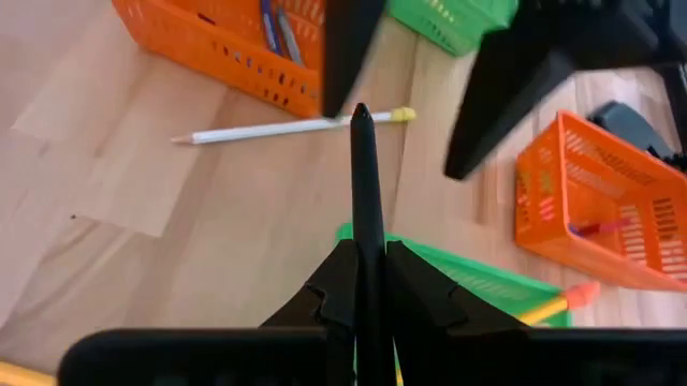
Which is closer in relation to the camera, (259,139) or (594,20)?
(594,20)

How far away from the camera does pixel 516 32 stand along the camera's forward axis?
5.23 inches

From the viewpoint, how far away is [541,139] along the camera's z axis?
0.941ft

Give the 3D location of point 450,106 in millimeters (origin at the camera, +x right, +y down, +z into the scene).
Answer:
(97, -80, 314)

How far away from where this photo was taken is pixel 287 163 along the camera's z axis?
0.236m

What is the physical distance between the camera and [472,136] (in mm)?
131

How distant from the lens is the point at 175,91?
0.737 ft

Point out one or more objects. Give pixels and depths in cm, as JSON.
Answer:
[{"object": "slim black pen", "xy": [363, 171], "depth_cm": 11.6}, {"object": "white pencil", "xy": [286, 128], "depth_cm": 23.9}]

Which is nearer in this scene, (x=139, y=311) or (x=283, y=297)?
(x=139, y=311)

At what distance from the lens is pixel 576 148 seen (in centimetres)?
30.2

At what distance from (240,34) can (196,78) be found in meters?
0.052

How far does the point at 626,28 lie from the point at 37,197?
0.887 feet

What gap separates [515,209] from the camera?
29.7cm

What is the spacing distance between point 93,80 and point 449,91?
274 millimetres

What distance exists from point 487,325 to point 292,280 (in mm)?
164

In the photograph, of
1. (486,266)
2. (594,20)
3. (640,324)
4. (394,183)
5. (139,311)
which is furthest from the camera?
(640,324)

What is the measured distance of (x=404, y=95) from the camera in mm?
297

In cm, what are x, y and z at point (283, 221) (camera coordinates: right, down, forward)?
(-3.8, 1.7, 22.1)
